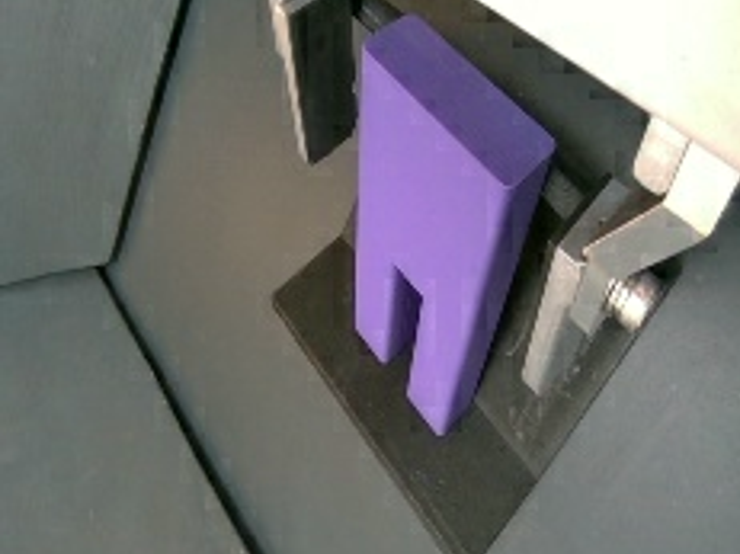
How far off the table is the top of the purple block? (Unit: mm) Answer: 81
